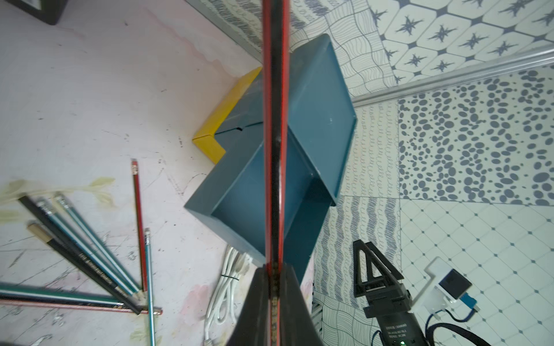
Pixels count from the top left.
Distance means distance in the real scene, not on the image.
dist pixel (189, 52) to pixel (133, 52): 3.9 in
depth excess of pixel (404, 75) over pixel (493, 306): 5.7 in
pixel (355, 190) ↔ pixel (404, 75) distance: 15.0 in
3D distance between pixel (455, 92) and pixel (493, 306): 21.1 in
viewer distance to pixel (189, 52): 14.9 in
